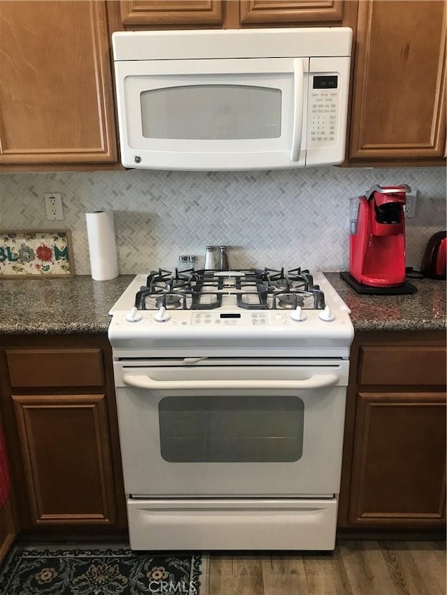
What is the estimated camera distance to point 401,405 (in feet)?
5.16

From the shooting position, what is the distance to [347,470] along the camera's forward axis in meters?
1.65

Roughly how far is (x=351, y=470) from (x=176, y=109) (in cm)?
136

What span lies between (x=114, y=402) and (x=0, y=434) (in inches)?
15.2

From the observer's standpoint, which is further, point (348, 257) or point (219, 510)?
point (348, 257)

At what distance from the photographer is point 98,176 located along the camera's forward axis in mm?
1960

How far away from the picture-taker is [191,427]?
156 centimetres

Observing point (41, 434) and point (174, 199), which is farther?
point (174, 199)

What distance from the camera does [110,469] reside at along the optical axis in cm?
165

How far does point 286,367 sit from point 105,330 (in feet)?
1.89

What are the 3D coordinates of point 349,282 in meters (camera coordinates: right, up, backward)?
(0.49, 0.06, -1.84)

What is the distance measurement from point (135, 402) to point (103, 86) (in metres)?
1.06

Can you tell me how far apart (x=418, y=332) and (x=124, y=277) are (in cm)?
117

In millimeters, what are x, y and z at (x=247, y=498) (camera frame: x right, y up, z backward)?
(83, -692, -1638)

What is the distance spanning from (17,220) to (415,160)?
5.21 feet

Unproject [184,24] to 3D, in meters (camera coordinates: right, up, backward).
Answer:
(-0.13, 0.88, -1.54)

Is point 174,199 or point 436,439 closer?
point 436,439

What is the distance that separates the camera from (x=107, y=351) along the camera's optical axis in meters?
1.53

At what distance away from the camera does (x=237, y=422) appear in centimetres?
155

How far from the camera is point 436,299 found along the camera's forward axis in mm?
1676

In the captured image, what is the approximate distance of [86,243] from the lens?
79.8 inches
